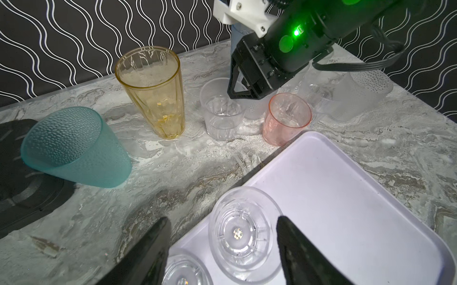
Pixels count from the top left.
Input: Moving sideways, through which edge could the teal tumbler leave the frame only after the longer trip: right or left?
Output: Right
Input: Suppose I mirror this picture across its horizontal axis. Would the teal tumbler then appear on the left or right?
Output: Left
